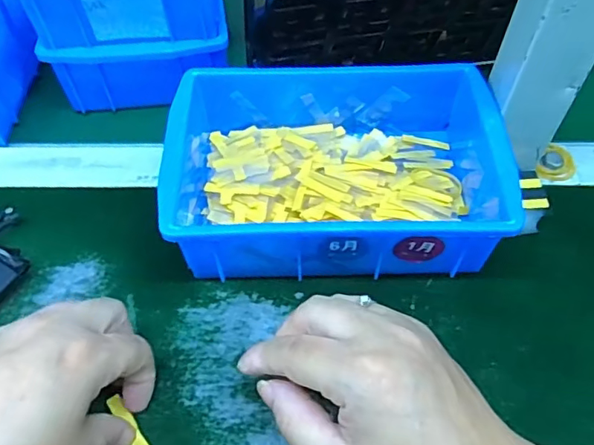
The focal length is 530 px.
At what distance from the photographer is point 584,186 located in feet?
1.236

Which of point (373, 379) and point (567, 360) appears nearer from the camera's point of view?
point (373, 379)

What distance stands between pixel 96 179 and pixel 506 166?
27.4cm

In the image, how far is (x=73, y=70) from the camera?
1.273ft

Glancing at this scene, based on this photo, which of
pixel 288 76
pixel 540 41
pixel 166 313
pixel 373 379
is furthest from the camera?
pixel 288 76

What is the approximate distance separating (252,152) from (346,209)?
0.256 ft

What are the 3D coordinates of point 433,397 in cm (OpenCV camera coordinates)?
(5.2, 6.7, 20.2)

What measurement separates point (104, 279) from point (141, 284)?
23mm

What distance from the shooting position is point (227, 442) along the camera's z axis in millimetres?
280

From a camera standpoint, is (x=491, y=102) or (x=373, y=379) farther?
(x=491, y=102)

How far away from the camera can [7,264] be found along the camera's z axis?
32.3 centimetres

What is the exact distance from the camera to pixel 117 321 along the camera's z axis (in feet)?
0.901

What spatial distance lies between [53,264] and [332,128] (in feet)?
0.682

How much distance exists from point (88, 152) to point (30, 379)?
0.231 meters

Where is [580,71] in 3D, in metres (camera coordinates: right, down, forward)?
(0.161, -0.086, 0.295)

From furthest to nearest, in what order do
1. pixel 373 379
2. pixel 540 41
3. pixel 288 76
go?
pixel 288 76, pixel 540 41, pixel 373 379

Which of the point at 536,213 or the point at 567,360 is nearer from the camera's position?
the point at 567,360

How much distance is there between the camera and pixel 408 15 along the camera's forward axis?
37.1cm

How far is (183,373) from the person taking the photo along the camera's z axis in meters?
0.301

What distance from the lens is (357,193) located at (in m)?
0.344

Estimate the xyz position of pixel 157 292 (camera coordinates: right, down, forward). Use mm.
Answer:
(-85, 43, 332)

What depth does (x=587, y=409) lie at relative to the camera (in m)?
0.288

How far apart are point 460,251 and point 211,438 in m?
0.170
